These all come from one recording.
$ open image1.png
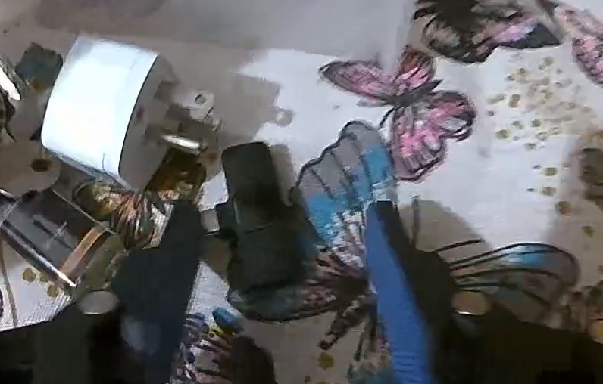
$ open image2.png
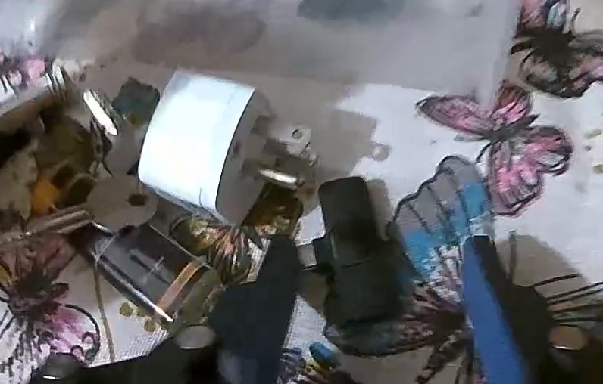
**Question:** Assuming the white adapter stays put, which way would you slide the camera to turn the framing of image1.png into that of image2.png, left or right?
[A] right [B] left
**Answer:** [B]

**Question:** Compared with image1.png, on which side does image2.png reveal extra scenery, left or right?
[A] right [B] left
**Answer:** [B]

